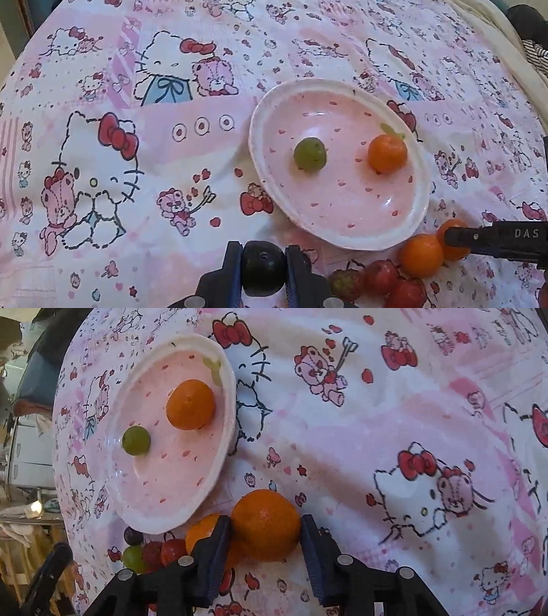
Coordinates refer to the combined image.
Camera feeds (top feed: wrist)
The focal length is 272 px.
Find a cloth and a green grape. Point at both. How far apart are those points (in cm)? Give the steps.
Cloth: at (129, 209), depth ≈ 19.9 cm
Green grape: at (310, 154), depth ≈ 24.2 cm
Offset in the image plane ≈ 15.8 cm
Depth offset = 24.2 - 19.9 = 4.3 cm
Total distance = √(offset in the image plane² + depth offset²) = √(15.8² + 4.3²) = 16.4 cm
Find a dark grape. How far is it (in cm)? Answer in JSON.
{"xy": [263, 268], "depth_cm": 10.8}
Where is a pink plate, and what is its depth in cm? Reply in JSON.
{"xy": [349, 226], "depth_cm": 23.4}
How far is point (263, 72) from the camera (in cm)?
29.6
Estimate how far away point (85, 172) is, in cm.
19.6
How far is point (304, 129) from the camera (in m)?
0.284
